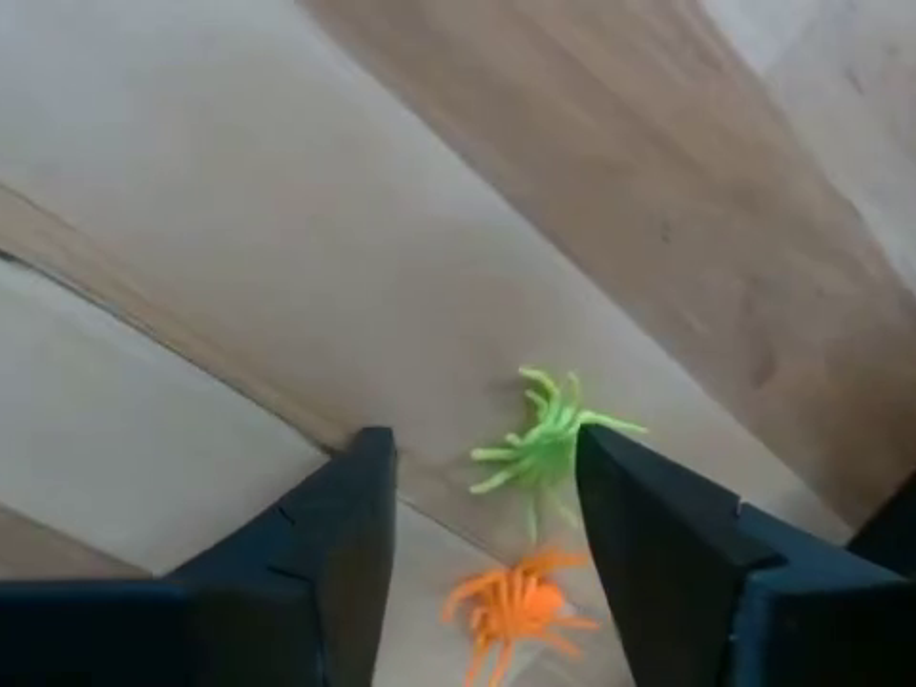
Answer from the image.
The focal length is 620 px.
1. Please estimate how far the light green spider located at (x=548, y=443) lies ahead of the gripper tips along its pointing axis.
0.7 cm
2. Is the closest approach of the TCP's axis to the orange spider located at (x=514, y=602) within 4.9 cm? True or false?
true
